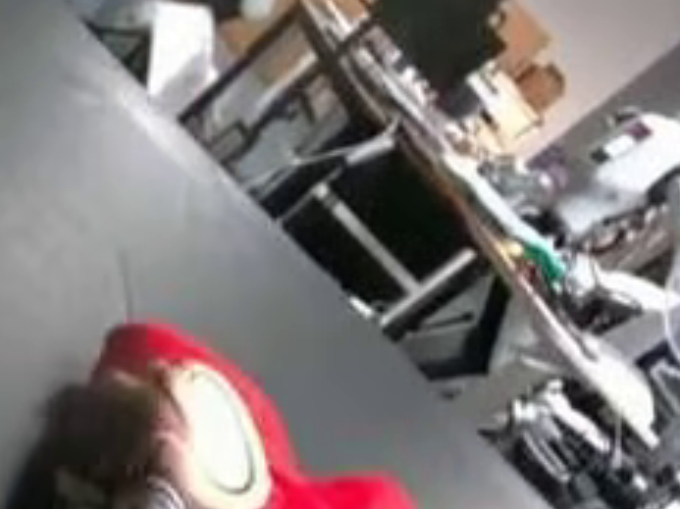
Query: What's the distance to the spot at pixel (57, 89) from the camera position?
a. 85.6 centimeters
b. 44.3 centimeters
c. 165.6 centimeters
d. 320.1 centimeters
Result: b
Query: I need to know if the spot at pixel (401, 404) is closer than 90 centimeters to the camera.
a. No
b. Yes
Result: b
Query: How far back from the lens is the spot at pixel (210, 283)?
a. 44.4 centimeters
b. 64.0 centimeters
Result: a
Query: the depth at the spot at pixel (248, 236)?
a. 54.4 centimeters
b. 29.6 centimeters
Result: a
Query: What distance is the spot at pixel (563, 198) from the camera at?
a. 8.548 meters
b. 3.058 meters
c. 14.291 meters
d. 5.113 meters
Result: b
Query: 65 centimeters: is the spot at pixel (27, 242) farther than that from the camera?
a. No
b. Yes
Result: a
